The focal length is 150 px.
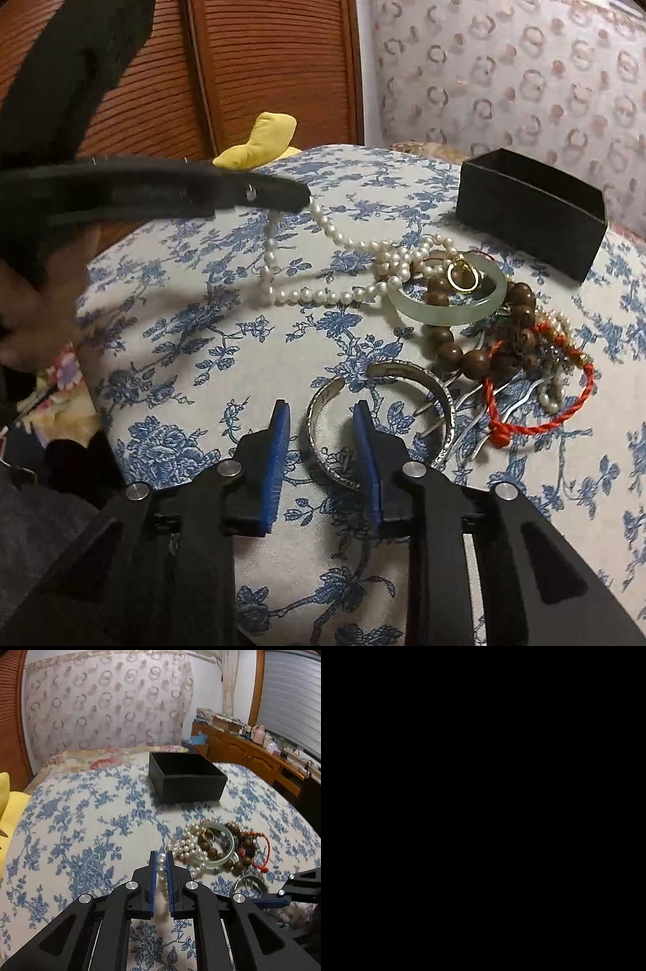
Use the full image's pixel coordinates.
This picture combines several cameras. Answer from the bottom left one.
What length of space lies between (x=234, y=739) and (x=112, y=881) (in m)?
1.791

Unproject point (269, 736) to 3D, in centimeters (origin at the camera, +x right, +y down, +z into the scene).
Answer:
(119.5, -84.0, 121.4)

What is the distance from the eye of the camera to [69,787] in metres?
0.298

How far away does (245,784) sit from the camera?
1.267ft

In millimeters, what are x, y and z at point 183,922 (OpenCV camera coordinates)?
(24, 116, 125)

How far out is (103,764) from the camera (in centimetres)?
105.5

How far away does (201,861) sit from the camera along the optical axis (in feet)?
0.579

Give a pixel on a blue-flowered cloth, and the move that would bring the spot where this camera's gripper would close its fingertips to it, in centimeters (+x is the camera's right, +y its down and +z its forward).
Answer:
(75, 822), offset (-13.9, -2.3, 9.1)

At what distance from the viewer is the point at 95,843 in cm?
19.4

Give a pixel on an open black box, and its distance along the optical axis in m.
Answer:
(186,778), 0.245 m

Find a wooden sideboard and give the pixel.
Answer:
(248, 754)

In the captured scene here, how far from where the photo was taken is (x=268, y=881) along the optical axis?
0.162 meters

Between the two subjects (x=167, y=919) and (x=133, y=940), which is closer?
(x=133, y=940)

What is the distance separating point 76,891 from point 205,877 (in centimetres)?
15.6

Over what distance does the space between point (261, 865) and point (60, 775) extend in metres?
1.123

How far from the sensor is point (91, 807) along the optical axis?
251mm

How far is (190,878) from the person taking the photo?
0.089m

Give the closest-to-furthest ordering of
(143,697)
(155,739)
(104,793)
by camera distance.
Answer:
(104,793)
(143,697)
(155,739)

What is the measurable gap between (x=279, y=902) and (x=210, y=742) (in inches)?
80.70

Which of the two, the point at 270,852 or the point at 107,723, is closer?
the point at 270,852

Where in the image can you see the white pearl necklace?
[162,868]
